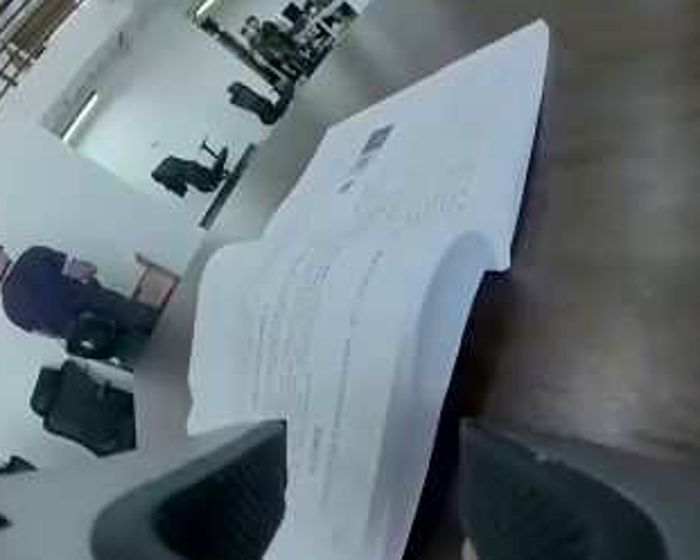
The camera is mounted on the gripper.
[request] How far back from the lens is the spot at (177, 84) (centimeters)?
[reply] Roughly 399.7 centimeters.
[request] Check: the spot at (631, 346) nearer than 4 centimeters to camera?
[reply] no
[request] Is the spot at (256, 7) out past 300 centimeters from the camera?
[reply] yes
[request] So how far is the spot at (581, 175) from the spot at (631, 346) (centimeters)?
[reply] Estimated: 7.7 centimeters.
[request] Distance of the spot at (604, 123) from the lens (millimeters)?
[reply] Looks like 123 millimeters.
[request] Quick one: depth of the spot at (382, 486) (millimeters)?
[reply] Close to 116 millimeters.
